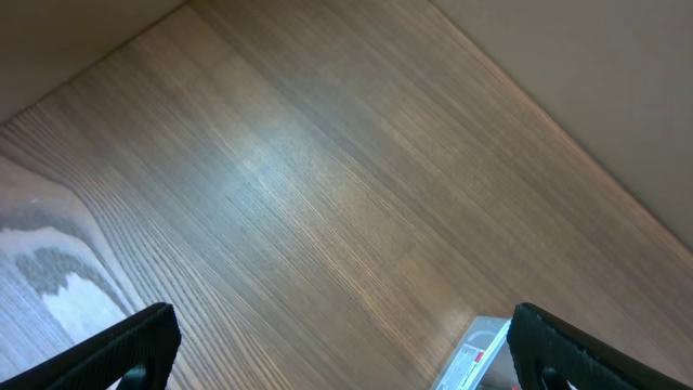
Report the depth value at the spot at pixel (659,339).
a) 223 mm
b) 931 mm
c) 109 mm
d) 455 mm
d)
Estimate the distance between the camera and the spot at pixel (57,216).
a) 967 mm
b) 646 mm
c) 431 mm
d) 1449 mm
c)
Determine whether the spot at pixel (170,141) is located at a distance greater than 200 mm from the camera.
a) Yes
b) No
a)
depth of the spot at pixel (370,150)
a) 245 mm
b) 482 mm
b)
